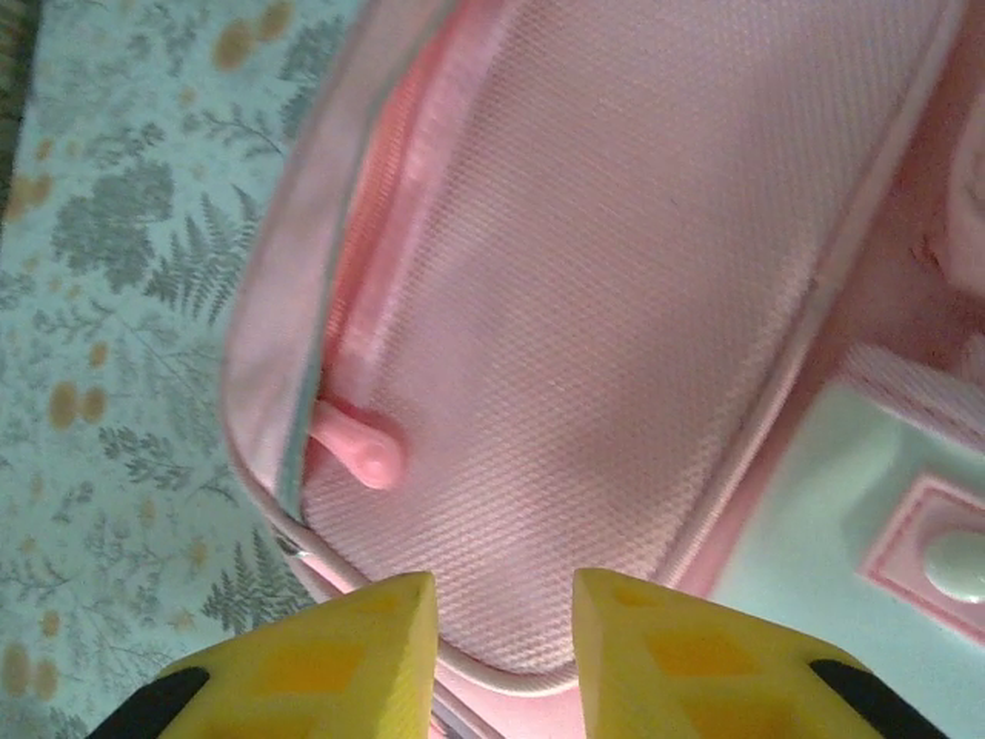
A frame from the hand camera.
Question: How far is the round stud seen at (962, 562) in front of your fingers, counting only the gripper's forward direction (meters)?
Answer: 0.019

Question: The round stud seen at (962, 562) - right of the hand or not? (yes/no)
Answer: yes

